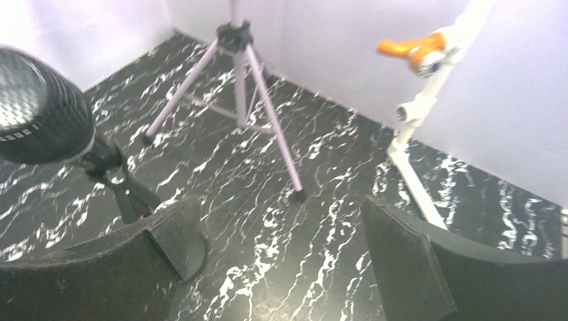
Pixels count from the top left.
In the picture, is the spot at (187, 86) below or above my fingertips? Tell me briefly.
In the picture, the spot at (187, 86) is above the fingertips.

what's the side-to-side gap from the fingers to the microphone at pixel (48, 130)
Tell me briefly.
Around 10.5 cm left.

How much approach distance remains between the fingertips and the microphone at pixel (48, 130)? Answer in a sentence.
The microphone at pixel (48, 130) is 1.6 cm ahead.

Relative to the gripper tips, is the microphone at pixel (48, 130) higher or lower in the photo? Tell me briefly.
The microphone at pixel (48, 130) is higher in the photo.

